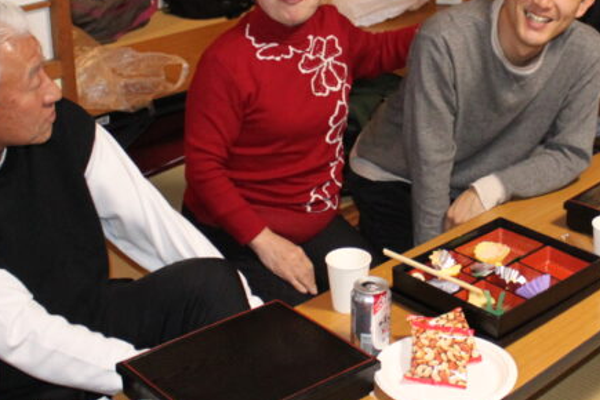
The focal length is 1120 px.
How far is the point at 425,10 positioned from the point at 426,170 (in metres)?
2.48

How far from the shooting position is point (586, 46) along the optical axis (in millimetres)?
2879

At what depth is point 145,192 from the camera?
2.58 metres

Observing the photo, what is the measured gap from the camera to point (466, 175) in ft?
9.74

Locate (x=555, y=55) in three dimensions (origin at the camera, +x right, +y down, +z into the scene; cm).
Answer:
(66, -37, 284)

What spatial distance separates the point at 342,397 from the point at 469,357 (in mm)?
253

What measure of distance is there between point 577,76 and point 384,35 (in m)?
0.54

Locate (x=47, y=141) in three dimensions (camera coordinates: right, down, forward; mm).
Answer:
(-517, -124, 2382)

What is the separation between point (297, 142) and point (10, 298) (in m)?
0.96

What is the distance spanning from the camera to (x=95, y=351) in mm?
2229

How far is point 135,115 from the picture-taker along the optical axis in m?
4.18

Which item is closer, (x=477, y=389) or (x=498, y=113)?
(x=477, y=389)

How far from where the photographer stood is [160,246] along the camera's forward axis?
2.62 m

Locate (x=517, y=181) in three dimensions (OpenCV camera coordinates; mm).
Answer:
(551, -46, 2797)

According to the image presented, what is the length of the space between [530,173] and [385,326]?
2.89 feet

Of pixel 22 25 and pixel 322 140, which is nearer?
pixel 22 25

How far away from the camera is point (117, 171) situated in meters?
2.54

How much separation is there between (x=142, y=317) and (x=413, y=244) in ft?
2.74

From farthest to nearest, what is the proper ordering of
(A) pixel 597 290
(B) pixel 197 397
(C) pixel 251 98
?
(C) pixel 251 98
(A) pixel 597 290
(B) pixel 197 397

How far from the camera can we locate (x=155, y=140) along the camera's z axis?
4.49 m

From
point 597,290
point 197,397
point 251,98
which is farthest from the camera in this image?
point 251,98

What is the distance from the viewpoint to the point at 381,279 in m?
2.17

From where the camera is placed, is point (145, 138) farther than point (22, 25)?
Yes
